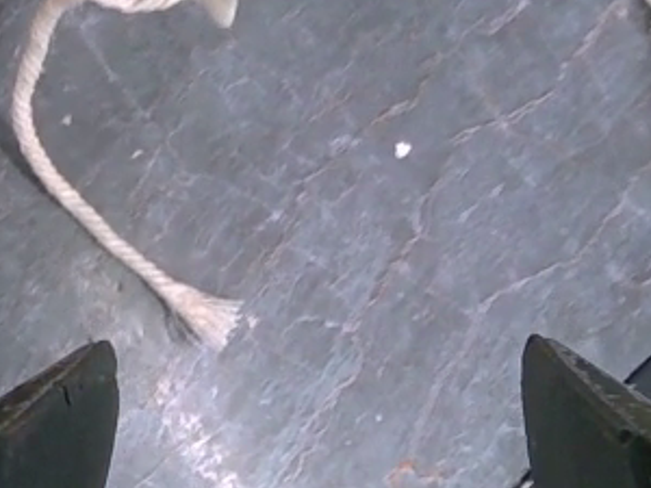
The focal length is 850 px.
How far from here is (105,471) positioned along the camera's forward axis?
0.143m

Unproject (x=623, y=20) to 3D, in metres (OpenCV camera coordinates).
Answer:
(0.150, -0.112, 0.427)

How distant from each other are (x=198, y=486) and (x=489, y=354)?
0.139m

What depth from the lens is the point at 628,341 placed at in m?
0.408

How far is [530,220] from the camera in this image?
38.6 centimetres

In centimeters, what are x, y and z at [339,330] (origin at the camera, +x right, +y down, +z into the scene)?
(0.6, 3.4, 33.3)

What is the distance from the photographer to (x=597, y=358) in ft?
1.304

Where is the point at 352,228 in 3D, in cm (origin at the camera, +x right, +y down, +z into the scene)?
(1.1, -0.6, 34.0)

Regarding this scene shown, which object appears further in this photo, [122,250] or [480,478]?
[480,478]

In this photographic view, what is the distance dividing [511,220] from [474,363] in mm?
67

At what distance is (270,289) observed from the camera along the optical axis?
1.052 feet

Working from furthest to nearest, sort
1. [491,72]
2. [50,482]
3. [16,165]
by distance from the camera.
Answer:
[491,72] > [16,165] > [50,482]

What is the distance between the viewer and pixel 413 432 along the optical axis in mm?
345

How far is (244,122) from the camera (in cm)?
32.2

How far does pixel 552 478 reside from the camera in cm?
12.9

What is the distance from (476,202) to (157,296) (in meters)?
0.149

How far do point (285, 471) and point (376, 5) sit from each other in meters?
0.192

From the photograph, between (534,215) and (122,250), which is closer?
(122,250)

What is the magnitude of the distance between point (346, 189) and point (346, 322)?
2.07 inches

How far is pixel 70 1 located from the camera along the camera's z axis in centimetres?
22.5

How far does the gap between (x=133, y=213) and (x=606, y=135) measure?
238 mm

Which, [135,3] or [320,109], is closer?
[135,3]

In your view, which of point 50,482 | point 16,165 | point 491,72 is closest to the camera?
point 50,482
